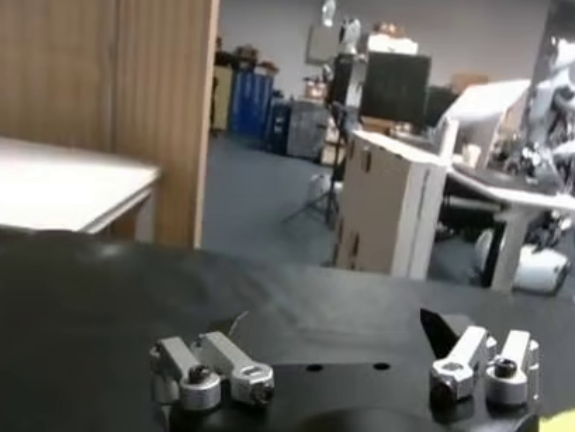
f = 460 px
Point <182, 224> is how far from the camera? around 1.17 m
What depth would a depth sensor at the camera report for point <76, 109>? around 1.35 m
Distance of point <317, 262> from the lens? around 2.89 m
